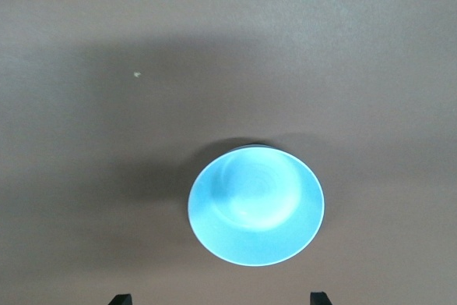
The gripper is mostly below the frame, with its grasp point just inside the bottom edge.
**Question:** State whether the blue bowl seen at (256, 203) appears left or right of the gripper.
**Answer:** Right

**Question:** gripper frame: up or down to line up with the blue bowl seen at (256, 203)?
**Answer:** Up

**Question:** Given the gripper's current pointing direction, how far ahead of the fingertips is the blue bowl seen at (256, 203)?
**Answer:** 0.145 metres

